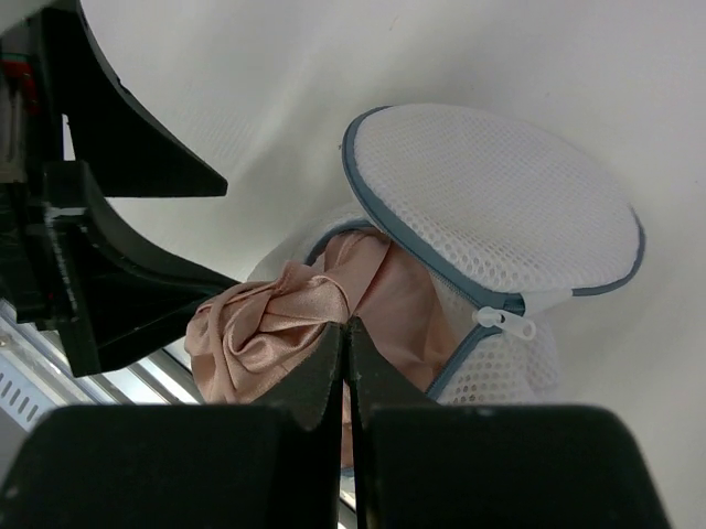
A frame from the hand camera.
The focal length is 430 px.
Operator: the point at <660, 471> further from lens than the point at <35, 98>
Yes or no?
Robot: Yes.
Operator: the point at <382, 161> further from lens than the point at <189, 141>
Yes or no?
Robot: No.
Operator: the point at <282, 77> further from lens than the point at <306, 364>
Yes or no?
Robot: Yes.
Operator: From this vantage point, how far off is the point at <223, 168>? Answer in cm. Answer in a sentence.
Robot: That's 33.6 centimeters.
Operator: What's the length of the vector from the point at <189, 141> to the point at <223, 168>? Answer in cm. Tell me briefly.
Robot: Roughly 3.7 centimeters in a straight line.
